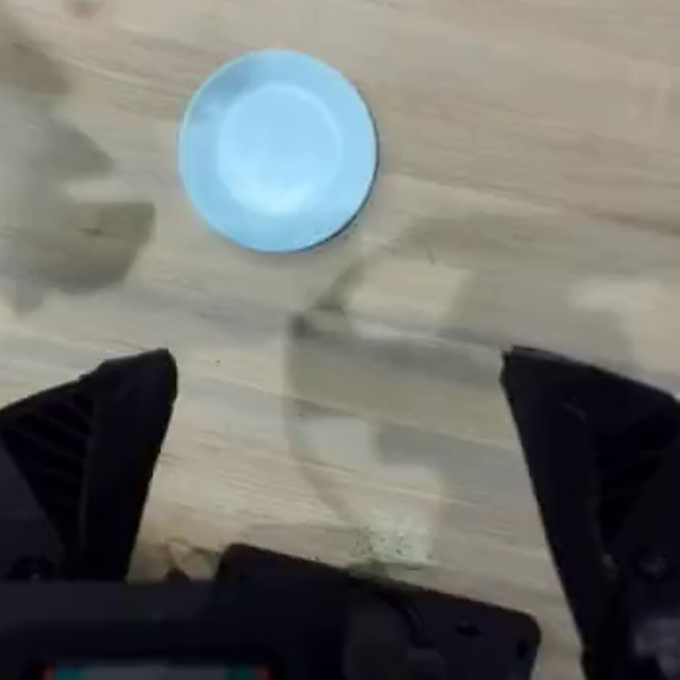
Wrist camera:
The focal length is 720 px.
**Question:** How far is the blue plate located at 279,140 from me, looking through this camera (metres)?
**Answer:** 0.415m

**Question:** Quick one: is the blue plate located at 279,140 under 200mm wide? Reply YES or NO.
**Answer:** YES

